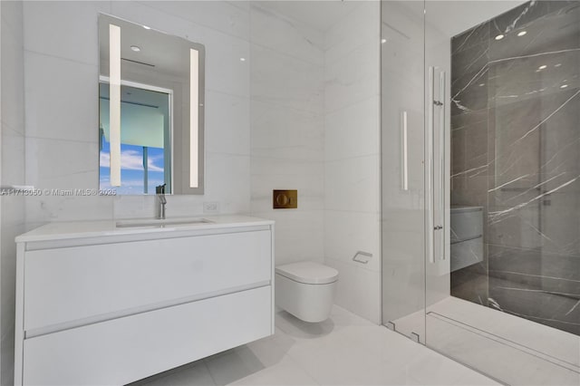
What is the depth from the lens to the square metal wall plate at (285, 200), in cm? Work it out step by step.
Opposite edges: (272, 199), (297, 199)
True size across the view ~ 21.3 cm
Apparent size = 297 - 272 = 25 px
Focal length ~ 270 px
Distance from the camera = focal length * true size / apparent size = 270 * 21.3 / 25 = 230.0 cm
